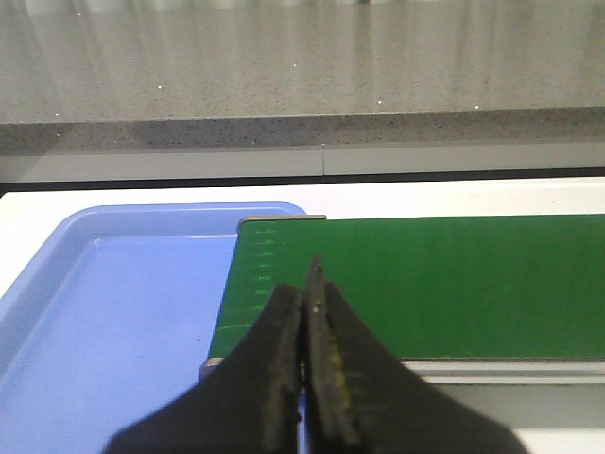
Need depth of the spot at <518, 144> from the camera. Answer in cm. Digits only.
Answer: 56.2
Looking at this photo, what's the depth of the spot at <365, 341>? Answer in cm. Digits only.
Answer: 7.6
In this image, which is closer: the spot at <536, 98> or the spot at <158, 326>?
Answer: spot at <158, 326>
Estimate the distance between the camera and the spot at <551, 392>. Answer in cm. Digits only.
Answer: 33.4
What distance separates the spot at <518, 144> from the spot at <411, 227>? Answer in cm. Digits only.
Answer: 24.9
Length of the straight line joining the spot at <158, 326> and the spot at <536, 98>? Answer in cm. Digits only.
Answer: 48.0
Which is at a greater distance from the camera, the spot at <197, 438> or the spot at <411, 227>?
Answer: spot at <411, 227>
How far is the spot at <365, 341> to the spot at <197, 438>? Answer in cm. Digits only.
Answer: 3.2
